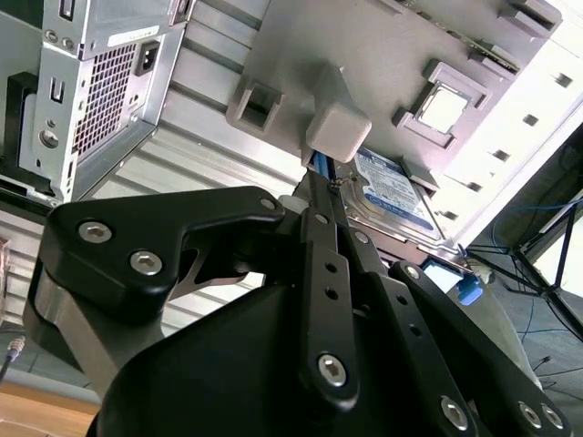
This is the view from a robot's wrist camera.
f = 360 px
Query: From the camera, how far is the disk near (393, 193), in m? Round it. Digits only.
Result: 0.28
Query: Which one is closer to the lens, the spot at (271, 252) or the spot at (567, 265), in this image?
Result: spot at (271, 252)
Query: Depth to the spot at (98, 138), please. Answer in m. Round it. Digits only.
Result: 0.25
